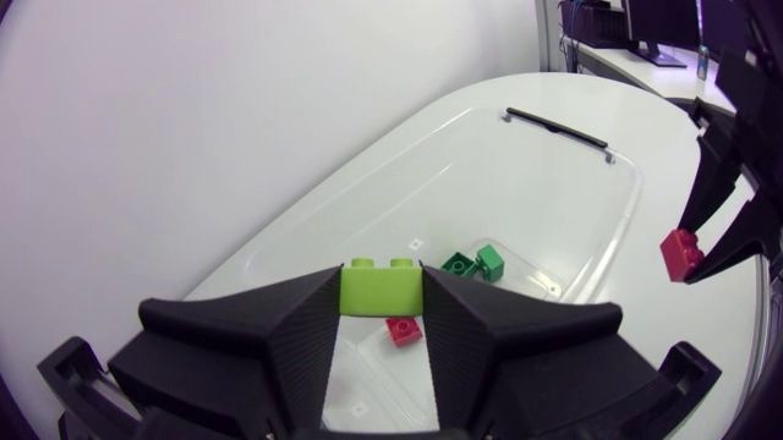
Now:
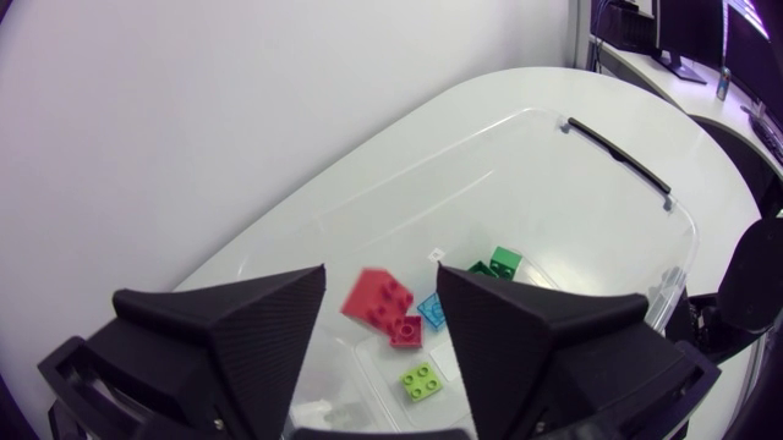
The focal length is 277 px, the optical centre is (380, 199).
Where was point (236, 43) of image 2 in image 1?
[236, 73]
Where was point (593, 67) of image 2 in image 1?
[574, 69]
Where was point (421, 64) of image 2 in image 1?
[401, 83]
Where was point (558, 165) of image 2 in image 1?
[528, 159]
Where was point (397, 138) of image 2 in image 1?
[381, 151]
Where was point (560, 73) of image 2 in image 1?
[535, 78]
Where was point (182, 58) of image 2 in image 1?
[191, 86]
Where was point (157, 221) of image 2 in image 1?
[170, 230]
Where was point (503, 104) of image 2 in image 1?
[478, 112]
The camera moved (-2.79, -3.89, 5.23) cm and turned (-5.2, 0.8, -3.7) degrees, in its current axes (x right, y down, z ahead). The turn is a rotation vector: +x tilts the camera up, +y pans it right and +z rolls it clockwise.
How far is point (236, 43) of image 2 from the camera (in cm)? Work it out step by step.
Match in image 1: (236, 73)
Lens distortion: too large to triangulate
Depth by eye: about 29.9 cm
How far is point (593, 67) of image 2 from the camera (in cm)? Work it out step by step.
Match in image 1: (574, 69)
Lens distortion: too large to triangulate
Depth by eye: about 94.5 cm
